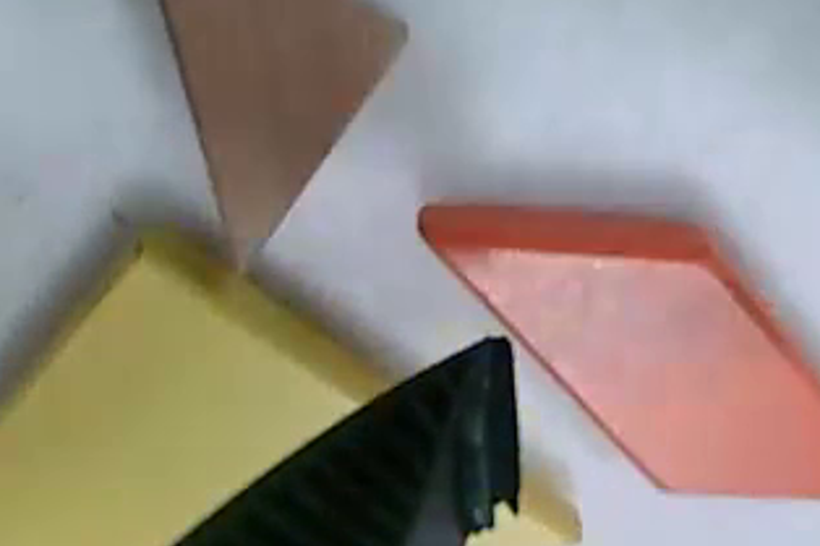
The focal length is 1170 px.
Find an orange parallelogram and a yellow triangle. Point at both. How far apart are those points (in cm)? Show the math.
Orange parallelogram: at (662, 348), depth ≈ 16.1 cm
Yellow triangle: at (147, 421), depth ≈ 14.9 cm
Offset in the image plane ≈ 6.6 cm
Depth offset = 16.1 − 14.9 = 1.2 cm
Total distance = √(offset in the image plane² + depth offset²) = √(6.6² + 1.2²) = 6.7 cm
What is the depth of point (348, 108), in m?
0.14
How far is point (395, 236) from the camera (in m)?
0.14
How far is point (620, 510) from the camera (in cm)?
17.4
